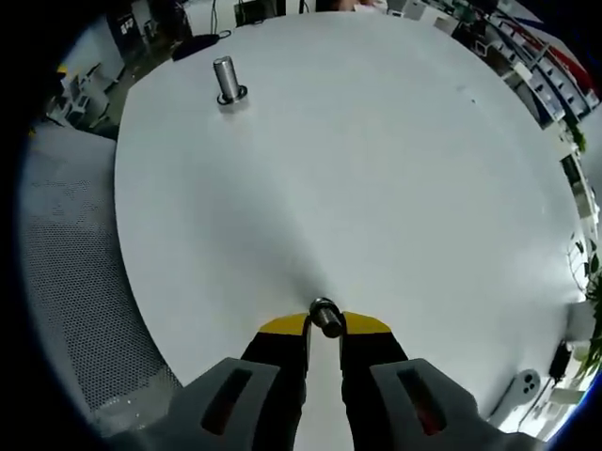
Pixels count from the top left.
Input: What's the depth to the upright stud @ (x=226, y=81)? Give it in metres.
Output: It's roughly 0.145 metres from the lens.
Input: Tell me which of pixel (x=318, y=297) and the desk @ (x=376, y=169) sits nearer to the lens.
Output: Looks like pixel (x=318, y=297).
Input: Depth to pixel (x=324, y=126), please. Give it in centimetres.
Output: Roughly 18.7 centimetres from the viewpoint.
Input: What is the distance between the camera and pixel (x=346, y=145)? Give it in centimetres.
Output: About 18.2 centimetres from the camera.
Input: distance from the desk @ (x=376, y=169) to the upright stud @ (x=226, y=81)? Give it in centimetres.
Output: Just about 17.6 centimetres.
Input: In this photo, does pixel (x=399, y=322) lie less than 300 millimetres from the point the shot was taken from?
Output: yes
